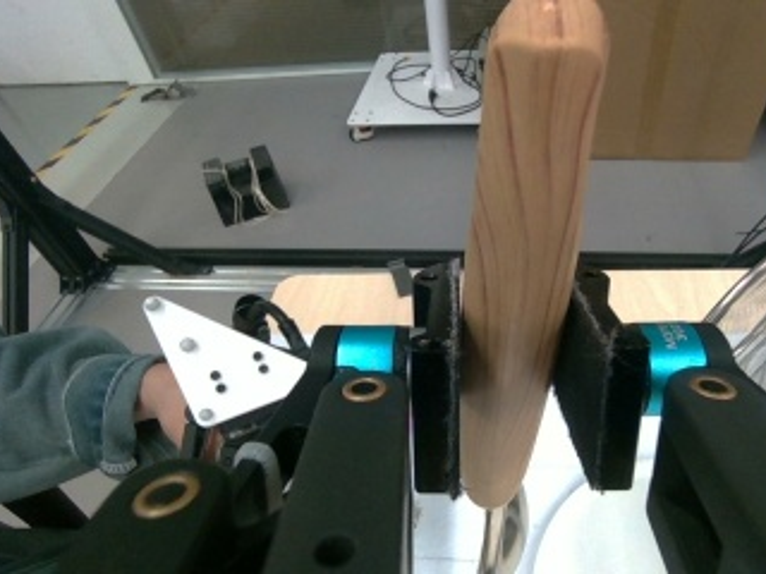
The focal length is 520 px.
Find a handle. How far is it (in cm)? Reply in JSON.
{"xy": [546, 72], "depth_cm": 6.8}
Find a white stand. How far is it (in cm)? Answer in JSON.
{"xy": [379, 108], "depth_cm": 200.1}
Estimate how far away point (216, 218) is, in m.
1.699
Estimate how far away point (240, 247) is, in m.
1.580
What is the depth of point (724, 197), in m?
1.637
